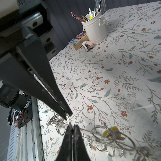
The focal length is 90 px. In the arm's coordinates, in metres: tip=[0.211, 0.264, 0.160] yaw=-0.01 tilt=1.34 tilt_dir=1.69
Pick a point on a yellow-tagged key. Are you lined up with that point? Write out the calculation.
Yellow-tagged key: pixel (111, 132)
Going straight down, the gripper lands at: (107, 156)
Offset right in the picture ≈ 0.021 m
Offset up in the picture ≈ 0.036 m
Picture right, in the arm's axes = (cos(yaw), sin(yaw)) = (cos(-0.01), sin(-0.01)) = (1.000, -0.010)
Picture up, in the arm's axes = (-sin(yaw), cos(yaw)) = (0.010, 1.000)
Move = offset right * picture right + offset up * picture up = 0.021 * (1.000, -0.010) + 0.036 * (0.010, 1.000) = (0.021, 0.036) m
New position = tip + move = (0.211, 0.264) + (0.021, 0.036) = (0.232, 0.300) m
Length of the move = sqrt(0.021^2 + 0.036^2) = 0.042 m
Lined up (within 0.02 m)? 0.042 >= 0.02, so no
